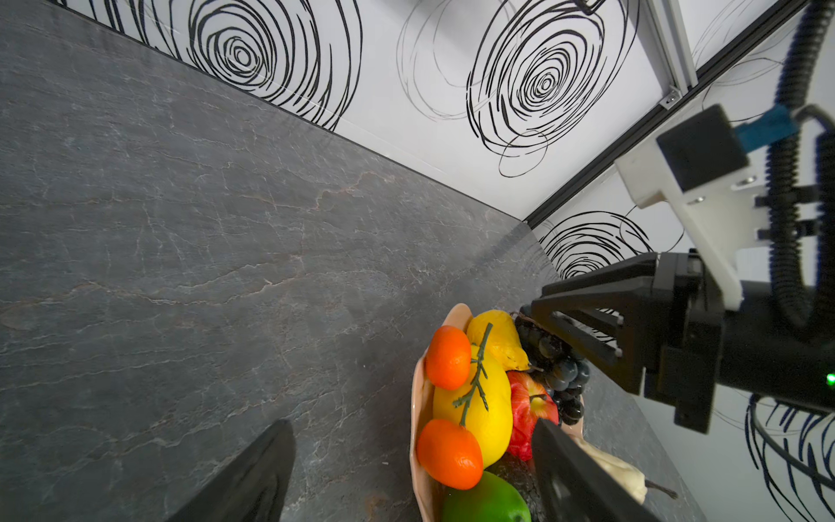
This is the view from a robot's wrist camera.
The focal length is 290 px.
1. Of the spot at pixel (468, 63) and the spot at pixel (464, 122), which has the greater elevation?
The spot at pixel (468, 63)
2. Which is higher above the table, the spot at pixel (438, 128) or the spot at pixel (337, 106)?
The spot at pixel (438, 128)
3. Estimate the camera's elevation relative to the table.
22.4 cm
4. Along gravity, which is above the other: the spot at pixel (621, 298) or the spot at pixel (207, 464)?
The spot at pixel (621, 298)
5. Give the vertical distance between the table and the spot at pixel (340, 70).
6.5 cm
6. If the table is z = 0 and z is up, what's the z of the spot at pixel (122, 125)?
0.0 cm
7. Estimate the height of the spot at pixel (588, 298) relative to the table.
17.0 cm
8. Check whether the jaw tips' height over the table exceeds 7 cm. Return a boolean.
True
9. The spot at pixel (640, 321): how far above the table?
18.7 cm
